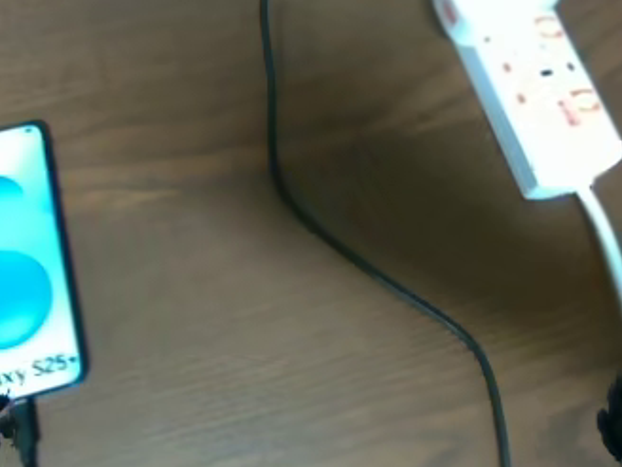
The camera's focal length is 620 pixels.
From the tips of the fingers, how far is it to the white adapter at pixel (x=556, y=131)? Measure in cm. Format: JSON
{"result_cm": 32.4}
